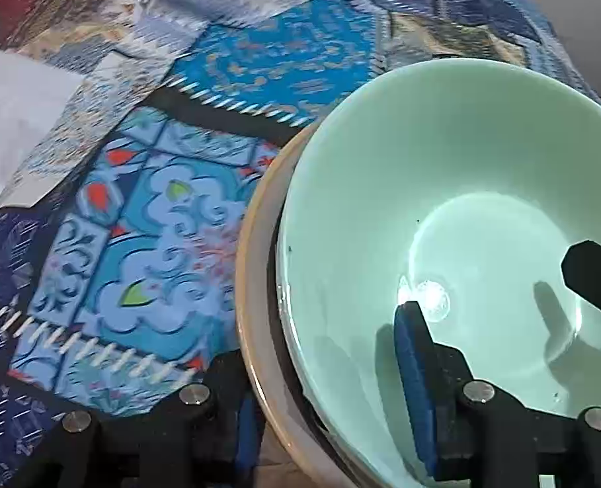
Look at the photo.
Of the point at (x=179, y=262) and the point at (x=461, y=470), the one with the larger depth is the point at (x=179, y=262).
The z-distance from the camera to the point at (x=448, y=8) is 21 inches.
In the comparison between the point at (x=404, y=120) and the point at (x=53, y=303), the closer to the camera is the point at (x=404, y=120).
